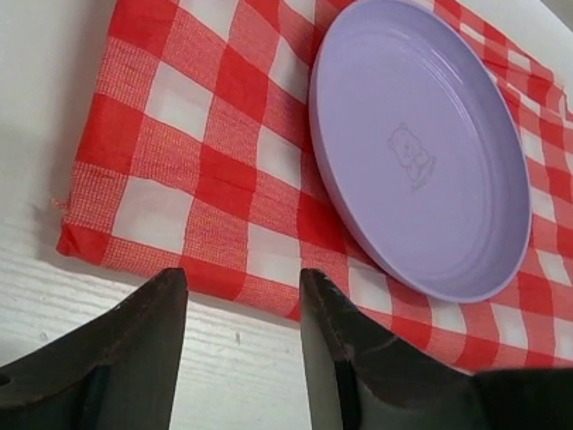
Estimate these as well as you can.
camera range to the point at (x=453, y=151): 389 millimetres
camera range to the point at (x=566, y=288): 416 millimetres
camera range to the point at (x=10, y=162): 218 millimetres
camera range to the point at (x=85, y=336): 94 millimetres
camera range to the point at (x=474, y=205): 388 millimetres
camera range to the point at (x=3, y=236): 209 millimetres
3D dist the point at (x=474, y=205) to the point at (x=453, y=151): 40 millimetres
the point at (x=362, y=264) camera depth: 300 millimetres
